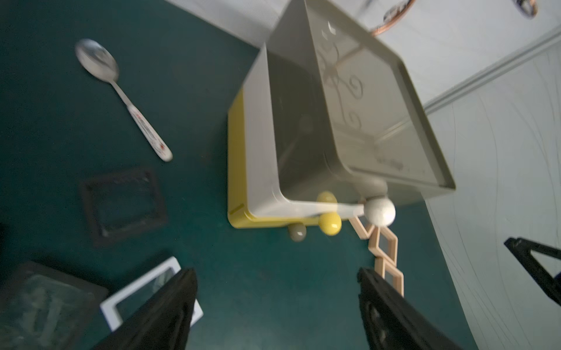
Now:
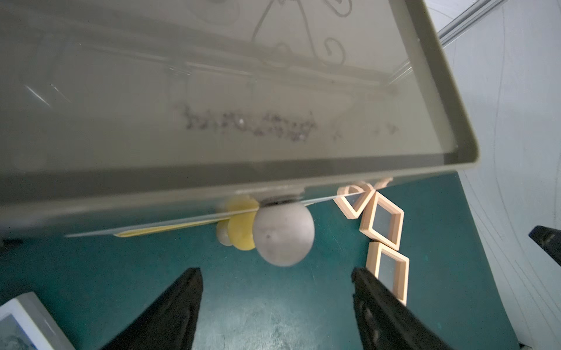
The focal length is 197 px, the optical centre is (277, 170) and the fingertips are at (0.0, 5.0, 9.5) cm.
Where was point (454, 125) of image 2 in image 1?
[441, 167]
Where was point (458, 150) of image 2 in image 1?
[446, 184]
